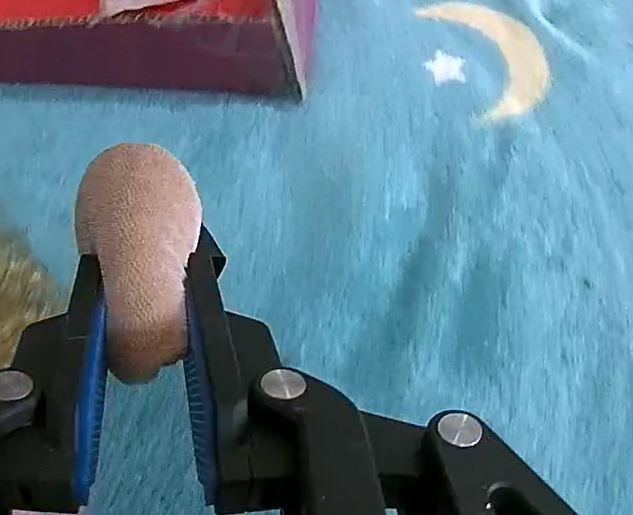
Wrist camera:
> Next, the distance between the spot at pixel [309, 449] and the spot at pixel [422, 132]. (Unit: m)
around 0.133m
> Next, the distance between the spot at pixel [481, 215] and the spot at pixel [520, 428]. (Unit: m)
around 0.063m
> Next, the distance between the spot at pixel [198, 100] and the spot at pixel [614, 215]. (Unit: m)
around 0.148m
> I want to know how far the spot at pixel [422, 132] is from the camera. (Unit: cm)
around 18.5cm
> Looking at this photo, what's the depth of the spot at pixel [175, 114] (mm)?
around 191mm
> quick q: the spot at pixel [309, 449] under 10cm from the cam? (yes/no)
yes
